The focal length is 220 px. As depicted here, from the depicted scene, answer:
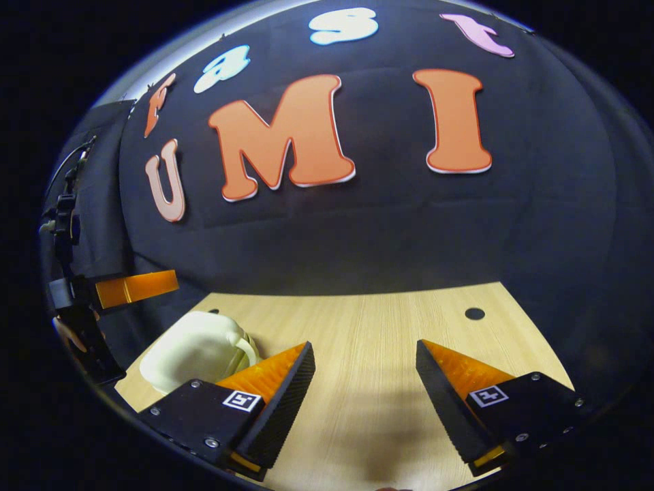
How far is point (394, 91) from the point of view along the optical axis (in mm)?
347

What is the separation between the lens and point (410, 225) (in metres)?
0.49

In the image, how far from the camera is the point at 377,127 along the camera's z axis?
399 millimetres

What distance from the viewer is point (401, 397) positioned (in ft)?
0.93

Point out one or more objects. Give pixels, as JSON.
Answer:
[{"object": "suitcase", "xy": [193, 348]}]

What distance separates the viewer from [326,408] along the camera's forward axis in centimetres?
29.7

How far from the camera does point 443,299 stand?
0.52 m

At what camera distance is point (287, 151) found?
46.4 centimetres

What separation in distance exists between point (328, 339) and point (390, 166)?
479 mm

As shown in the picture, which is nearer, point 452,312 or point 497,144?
point 497,144

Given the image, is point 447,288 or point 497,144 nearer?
point 497,144

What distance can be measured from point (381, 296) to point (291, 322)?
274 millimetres

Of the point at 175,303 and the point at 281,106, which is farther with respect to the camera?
the point at 175,303

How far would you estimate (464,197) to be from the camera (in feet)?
1.39

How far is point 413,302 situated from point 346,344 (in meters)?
0.23

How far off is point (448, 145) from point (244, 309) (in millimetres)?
810

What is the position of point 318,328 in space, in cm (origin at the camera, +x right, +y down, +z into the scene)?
(-2.8, 24.6, 54.3)

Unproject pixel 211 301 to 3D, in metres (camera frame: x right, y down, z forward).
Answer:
(-0.493, 0.254, 0.806)
